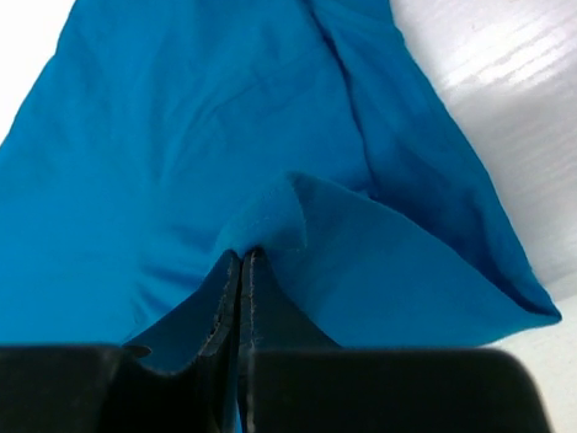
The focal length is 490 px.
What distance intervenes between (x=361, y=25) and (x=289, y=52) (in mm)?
35

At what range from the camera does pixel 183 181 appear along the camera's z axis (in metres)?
0.265

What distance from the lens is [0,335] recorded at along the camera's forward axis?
0.352 m

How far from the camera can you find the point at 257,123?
242 millimetres

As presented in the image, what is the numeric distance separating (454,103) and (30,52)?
26.2cm

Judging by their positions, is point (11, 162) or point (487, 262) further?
point (11, 162)

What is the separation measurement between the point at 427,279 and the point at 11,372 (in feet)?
0.621

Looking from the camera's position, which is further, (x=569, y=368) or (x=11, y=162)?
(x=11, y=162)

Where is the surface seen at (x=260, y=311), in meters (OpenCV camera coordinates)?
(-0.006, 0.018, 0.095)

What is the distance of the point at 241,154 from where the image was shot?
0.248 metres

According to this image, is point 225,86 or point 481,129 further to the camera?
point 225,86

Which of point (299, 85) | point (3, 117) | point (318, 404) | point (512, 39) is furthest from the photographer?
point (3, 117)

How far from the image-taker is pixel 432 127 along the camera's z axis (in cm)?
21.2

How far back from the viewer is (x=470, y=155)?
0.209 metres

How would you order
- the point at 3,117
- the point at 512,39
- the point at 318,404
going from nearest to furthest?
the point at 318,404 → the point at 512,39 → the point at 3,117

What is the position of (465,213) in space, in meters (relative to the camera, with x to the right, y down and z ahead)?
(0.076, -0.002, 0.212)

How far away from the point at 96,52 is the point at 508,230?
236mm

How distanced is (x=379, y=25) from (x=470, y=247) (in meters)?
0.104

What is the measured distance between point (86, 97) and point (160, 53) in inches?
2.39

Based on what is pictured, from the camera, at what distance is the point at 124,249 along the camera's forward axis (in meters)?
0.290

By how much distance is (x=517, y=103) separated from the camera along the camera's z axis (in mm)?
205

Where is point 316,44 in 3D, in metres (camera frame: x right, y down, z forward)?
(0.013, -0.079, 0.222)

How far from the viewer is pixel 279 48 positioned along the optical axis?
229mm
